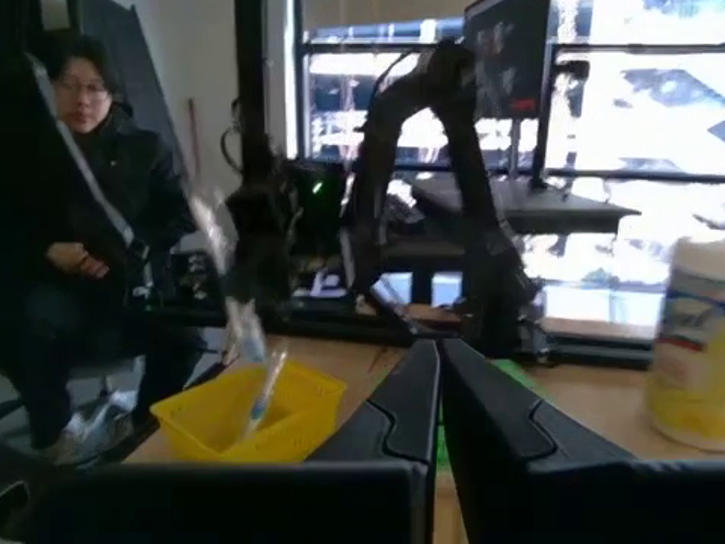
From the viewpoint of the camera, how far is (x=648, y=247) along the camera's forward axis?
310.3 cm

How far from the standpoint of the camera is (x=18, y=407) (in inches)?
82.32

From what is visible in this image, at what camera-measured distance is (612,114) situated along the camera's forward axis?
304.2 centimetres

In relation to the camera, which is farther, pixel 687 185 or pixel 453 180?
pixel 687 185

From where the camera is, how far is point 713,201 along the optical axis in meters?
2.952

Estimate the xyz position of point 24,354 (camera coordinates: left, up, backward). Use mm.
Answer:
(875, -214, -1331)

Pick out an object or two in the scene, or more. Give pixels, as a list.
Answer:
- seated person [86,227]

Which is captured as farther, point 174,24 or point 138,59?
point 174,24

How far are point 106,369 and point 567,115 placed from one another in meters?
2.952

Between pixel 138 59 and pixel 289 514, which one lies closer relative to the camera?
pixel 289 514

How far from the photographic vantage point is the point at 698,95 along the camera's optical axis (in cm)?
288.7

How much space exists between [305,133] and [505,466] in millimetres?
3569

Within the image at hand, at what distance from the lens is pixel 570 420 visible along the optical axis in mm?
66

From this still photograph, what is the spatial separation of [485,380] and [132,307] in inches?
33.15

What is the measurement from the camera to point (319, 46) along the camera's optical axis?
10.826 ft

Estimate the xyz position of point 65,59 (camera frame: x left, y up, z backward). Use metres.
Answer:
(0.807, 0.580, -1.390)

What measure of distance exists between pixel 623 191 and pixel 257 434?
327.7cm

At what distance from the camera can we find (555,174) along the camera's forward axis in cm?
320.9
